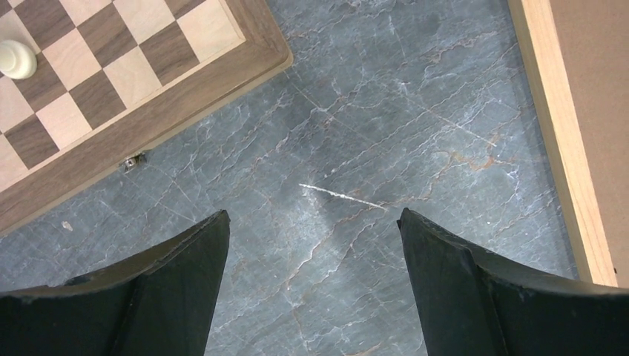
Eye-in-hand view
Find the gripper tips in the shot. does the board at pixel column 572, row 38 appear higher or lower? The board at pixel column 572, row 38 is higher in the shot.
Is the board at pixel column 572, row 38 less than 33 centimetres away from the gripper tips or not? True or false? True.
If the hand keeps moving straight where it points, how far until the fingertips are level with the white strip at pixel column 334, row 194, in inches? Close to 2.6 inches.
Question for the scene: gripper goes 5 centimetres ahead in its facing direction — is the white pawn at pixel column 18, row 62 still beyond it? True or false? True.
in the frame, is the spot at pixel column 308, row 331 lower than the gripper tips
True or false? True.
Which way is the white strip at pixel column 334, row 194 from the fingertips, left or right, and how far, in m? Best guess: 0.014 metres right.
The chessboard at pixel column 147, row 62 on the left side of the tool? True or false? True.
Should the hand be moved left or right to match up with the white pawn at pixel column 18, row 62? Easy: left.
